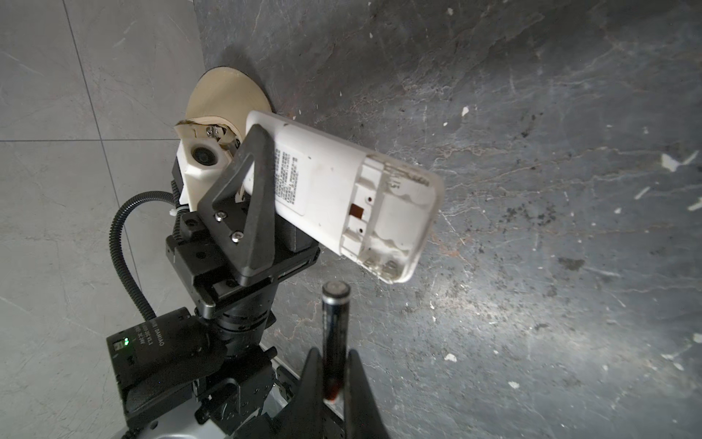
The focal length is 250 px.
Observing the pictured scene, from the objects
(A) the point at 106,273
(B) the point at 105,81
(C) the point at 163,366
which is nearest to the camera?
(C) the point at 163,366

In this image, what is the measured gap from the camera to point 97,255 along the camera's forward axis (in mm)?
463

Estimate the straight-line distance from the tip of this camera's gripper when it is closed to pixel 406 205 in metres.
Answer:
0.07

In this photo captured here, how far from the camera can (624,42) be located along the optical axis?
0.14m

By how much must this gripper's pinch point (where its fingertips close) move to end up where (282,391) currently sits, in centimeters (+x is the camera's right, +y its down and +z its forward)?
(-11.1, 28.1, 41.4)

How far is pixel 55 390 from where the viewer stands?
1.448ft

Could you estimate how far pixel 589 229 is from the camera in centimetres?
15.9

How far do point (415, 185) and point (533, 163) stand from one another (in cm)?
12.7

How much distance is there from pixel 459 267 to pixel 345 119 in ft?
0.61

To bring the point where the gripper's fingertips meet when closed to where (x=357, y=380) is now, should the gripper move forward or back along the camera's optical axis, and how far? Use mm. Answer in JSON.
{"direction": "back", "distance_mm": 20}

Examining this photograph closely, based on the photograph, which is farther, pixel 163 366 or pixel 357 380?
pixel 163 366

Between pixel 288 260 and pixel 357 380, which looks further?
pixel 288 260

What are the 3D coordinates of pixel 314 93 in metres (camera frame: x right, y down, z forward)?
(-0.026, -0.144, 0.298)

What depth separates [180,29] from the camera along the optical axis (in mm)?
520

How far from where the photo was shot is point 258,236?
0.15m

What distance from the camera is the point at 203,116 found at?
41.0cm

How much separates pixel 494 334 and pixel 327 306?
0.21 m

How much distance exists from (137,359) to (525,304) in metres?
0.29

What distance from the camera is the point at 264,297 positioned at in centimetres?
19.5

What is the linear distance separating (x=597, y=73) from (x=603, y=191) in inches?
2.59

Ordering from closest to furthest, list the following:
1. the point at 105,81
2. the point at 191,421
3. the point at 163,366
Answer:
the point at 163,366
the point at 191,421
the point at 105,81

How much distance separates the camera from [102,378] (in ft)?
1.60

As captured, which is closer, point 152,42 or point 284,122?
point 284,122

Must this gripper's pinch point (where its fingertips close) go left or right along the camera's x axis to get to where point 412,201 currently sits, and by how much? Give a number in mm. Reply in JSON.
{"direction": "right", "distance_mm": 34}

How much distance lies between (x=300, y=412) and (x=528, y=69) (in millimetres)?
220

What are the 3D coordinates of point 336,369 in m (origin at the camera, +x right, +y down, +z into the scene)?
(0.000, 0.049, 0.086)

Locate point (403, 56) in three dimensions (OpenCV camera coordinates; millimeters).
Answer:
(59, -136, 217)
